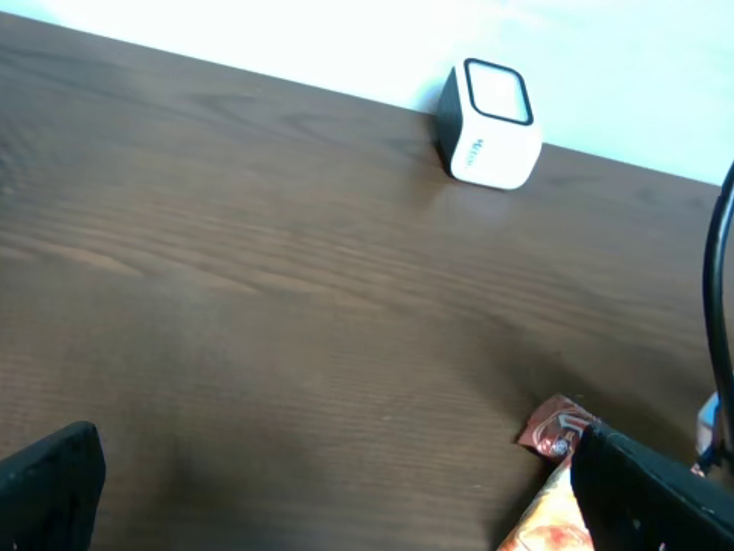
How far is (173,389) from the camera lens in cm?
25.0

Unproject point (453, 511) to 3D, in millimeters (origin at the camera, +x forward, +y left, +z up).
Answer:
(252, -43, -119)

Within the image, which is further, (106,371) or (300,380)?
(300,380)

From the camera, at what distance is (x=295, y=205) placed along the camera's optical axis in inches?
15.75

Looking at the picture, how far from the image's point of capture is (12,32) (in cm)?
46.6

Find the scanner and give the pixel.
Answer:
(491,123)

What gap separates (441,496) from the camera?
0.839ft

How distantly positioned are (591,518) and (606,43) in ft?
2.065

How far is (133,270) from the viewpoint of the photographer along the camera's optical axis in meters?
0.298

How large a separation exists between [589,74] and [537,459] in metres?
0.498

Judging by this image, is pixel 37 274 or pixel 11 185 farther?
pixel 11 185

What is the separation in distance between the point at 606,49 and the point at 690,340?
354 mm

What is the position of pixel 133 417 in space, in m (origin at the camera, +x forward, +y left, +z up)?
(0.233, 0.114, -0.069)

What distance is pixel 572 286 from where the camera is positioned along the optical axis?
1.435 ft

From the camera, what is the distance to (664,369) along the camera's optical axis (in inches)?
15.46

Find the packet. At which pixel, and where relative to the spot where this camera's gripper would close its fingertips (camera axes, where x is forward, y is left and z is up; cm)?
(555, 441), offset (19.7, -11.5, -6.1)

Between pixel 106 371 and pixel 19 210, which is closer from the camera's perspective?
pixel 106 371

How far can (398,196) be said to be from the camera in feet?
1.504

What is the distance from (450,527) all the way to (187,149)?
0.344 metres
